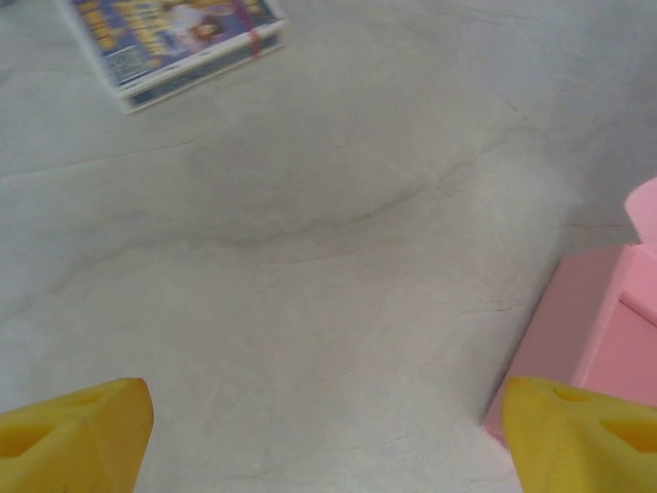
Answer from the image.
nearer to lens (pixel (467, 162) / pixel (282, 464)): pixel (282, 464)
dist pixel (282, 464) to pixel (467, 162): 7.0 in
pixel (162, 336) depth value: 7.1 in
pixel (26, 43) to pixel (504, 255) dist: 10.2 in
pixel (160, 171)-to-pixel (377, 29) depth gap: 1.2 in
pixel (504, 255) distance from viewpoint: 8.4 in
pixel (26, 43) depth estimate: 7.5 in
